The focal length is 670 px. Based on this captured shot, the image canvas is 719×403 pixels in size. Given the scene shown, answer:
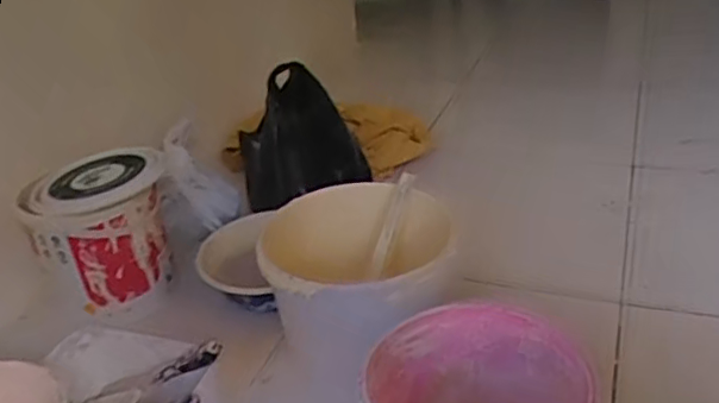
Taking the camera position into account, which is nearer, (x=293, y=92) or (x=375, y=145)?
(x=293, y=92)

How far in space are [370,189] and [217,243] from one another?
0.295 meters

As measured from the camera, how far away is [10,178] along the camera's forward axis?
5.220 feet

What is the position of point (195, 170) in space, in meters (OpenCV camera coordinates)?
(-0.257, -0.049, 1.049)

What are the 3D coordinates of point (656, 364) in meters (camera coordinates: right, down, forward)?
(0.390, 0.214, 0.877)

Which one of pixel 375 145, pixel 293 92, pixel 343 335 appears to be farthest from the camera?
pixel 375 145

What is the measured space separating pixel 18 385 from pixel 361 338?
0.322m

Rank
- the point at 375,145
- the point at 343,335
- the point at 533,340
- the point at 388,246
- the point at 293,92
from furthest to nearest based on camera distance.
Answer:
1. the point at 375,145
2. the point at 293,92
3. the point at 388,246
4. the point at 343,335
5. the point at 533,340

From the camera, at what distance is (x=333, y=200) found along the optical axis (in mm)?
787

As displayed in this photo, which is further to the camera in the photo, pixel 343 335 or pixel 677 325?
pixel 677 325

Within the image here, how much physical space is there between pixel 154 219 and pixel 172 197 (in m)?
0.131

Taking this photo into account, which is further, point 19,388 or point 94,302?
point 94,302

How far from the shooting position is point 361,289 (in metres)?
0.621

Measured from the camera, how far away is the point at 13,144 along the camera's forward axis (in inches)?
61.15

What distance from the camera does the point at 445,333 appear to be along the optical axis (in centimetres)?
60.5

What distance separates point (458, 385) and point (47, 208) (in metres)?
0.547

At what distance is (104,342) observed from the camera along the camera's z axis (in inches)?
30.84

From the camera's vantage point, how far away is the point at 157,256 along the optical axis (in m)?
0.929

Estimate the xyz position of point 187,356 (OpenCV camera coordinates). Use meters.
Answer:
(-0.183, 0.165, 0.712)

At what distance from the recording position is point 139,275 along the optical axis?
90.7cm

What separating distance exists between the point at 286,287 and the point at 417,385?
0.158 metres

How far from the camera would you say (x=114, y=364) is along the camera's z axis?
0.799m

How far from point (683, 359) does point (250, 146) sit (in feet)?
2.251
